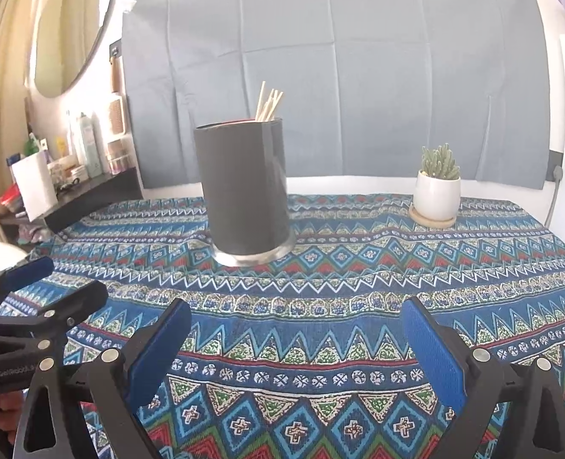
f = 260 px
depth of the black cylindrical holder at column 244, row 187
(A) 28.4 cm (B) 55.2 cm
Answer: A
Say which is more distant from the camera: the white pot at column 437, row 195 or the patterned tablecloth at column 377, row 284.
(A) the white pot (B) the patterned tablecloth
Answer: A
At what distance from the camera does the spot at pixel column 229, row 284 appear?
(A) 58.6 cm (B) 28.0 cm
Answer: B
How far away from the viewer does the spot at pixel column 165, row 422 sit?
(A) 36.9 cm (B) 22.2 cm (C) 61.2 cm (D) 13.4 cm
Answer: D
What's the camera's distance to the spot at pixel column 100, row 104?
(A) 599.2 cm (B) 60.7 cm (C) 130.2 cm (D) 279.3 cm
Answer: B
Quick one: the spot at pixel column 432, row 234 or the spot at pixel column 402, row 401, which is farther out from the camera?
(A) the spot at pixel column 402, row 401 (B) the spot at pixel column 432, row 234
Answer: B
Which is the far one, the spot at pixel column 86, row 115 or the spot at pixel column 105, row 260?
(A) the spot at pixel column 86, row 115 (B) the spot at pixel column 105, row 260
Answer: A
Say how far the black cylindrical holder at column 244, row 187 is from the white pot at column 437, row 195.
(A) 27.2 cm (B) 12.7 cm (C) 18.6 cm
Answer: A
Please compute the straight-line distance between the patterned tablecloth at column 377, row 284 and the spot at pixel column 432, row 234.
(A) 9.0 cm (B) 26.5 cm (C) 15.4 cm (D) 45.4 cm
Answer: C
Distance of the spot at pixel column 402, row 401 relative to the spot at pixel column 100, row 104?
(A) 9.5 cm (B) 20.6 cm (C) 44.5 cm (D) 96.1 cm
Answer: D
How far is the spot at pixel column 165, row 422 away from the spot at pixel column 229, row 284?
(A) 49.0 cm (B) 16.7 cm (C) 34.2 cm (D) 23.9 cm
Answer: B
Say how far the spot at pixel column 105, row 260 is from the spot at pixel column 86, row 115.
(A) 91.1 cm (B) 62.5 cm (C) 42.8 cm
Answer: B
